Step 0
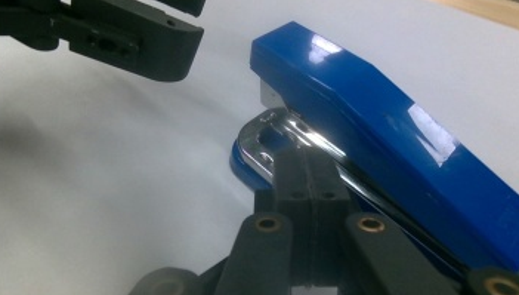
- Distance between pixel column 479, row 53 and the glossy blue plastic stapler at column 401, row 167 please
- 165 mm
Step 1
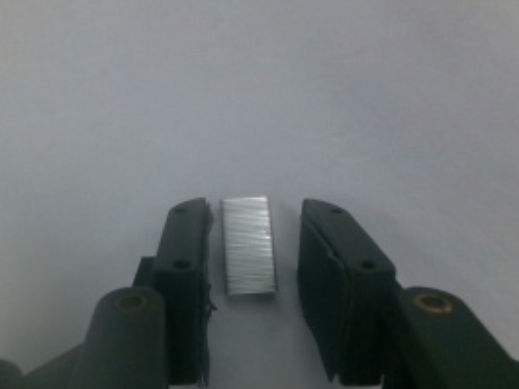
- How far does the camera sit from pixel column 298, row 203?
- 119 mm
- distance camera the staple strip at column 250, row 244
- 113 mm
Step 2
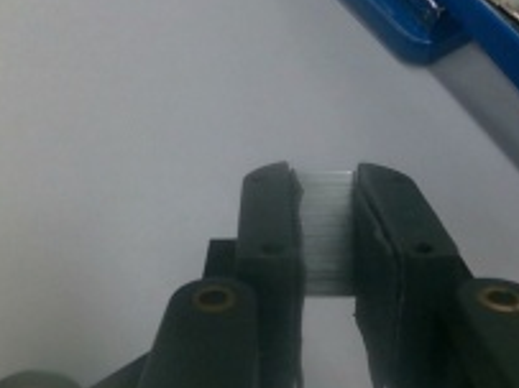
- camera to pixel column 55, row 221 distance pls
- 176 mm
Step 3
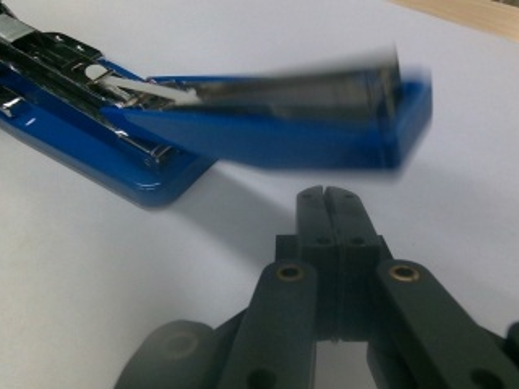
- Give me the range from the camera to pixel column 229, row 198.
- 144 mm
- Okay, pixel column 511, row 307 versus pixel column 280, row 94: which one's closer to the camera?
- Pixel column 280, row 94
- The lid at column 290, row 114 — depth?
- 73 mm
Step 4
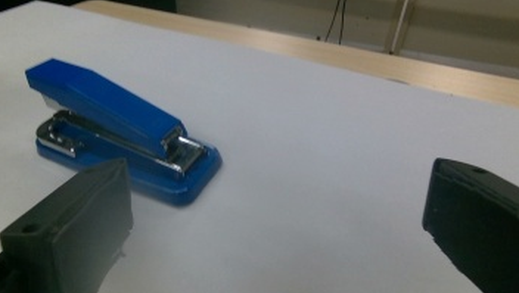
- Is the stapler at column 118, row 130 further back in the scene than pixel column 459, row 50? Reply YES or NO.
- NO
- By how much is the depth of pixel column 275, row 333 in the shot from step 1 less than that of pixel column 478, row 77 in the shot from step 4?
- 234 mm
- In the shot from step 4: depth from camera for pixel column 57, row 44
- 364 mm
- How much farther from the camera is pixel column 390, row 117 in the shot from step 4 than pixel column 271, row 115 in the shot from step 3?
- 181 mm
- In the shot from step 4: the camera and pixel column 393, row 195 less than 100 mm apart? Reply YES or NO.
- NO
